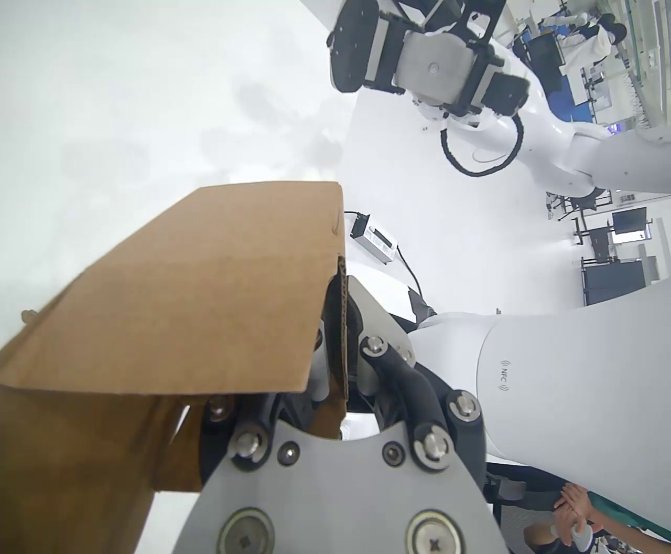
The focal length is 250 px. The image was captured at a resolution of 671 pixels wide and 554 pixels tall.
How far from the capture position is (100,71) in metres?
0.223

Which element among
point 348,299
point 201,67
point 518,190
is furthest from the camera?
point 518,190

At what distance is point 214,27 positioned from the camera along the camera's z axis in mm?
301

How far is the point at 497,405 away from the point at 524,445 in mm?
53

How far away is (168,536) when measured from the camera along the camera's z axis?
0.730ft

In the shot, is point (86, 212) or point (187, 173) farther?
point (187, 173)

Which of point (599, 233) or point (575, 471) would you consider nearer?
point (575, 471)

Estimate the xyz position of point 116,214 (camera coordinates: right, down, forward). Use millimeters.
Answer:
(-214, -59, 227)

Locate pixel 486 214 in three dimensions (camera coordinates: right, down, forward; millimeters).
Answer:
(1361, -588, 2322)

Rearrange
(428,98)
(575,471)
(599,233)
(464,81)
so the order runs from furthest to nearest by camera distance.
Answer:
1. (599,233)
2. (575,471)
3. (428,98)
4. (464,81)

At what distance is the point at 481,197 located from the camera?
7.564 ft

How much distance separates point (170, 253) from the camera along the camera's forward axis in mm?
75

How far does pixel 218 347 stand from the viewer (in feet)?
0.173

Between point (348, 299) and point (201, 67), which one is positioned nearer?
point (348, 299)

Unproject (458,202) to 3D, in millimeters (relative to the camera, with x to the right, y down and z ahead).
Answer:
(965, -619, 2044)

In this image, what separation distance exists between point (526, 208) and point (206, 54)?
366.7 cm

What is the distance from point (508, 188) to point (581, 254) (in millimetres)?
2488

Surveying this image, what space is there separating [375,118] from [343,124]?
1.381 meters

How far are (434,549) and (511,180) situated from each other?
3630mm

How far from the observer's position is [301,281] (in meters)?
0.067

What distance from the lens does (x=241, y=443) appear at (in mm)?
55

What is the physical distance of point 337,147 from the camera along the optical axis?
42.0 centimetres

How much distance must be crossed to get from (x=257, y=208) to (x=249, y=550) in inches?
4.04
